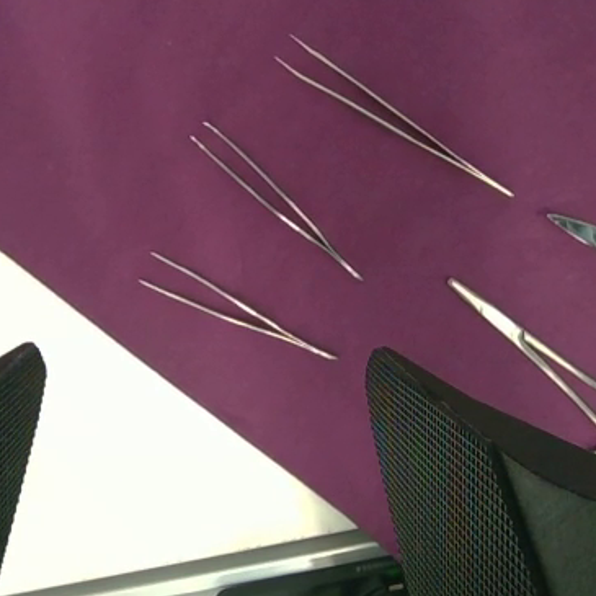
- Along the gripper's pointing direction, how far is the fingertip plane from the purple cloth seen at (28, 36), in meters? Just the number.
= 0.184
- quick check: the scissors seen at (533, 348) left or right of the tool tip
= right
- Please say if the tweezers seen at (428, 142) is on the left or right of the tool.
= right
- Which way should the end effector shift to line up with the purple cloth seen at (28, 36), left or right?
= left
